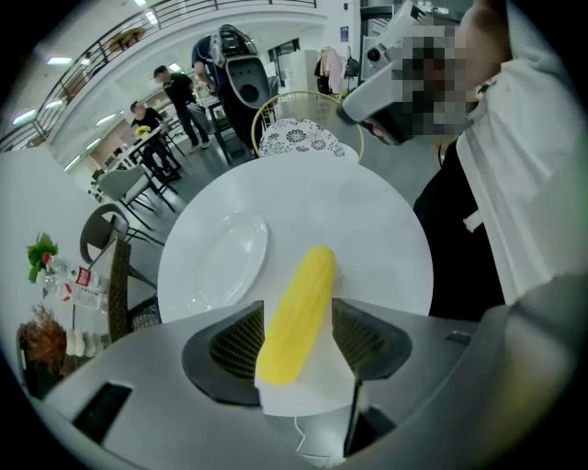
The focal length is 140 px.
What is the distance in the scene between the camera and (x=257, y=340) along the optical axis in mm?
94

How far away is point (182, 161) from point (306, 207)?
9.683 ft

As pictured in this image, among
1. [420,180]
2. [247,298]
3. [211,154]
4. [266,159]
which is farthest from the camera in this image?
[211,154]

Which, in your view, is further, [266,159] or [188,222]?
[266,159]

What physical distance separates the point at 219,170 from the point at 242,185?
1.698m

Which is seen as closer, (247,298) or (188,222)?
(247,298)

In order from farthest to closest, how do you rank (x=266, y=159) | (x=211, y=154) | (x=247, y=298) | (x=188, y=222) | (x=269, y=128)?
(x=211, y=154), (x=269, y=128), (x=266, y=159), (x=188, y=222), (x=247, y=298)

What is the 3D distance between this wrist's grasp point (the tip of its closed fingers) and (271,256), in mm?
100

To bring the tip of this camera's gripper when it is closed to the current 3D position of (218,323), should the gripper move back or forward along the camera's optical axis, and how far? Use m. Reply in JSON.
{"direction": "back", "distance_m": 0.045}

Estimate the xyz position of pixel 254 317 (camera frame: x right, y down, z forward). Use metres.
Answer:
(-0.030, 0.063, 0.092)

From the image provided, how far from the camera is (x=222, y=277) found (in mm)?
187

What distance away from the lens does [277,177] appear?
28.8 centimetres

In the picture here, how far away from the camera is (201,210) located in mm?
267

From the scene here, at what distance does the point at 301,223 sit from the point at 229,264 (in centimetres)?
13.1

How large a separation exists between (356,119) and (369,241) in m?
0.161

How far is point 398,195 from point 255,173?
1.028ft

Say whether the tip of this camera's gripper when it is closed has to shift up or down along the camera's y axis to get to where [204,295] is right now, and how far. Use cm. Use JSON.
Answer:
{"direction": "down", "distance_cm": 3.9}

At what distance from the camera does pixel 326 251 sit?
15.8cm

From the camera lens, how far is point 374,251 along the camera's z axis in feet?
0.612

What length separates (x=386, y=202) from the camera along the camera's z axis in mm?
228

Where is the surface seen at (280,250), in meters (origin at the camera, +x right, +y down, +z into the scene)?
(-0.021, 0.024, 0.202)

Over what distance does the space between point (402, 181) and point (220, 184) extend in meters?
1.589

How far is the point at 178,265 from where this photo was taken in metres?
0.208

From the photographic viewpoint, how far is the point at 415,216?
0.207m

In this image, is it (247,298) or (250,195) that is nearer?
(247,298)

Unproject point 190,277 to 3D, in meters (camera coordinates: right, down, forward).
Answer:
(-0.174, 0.073, 0.193)

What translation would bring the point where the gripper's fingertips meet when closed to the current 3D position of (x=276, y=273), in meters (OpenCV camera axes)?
(-0.034, 0.001, 0.076)
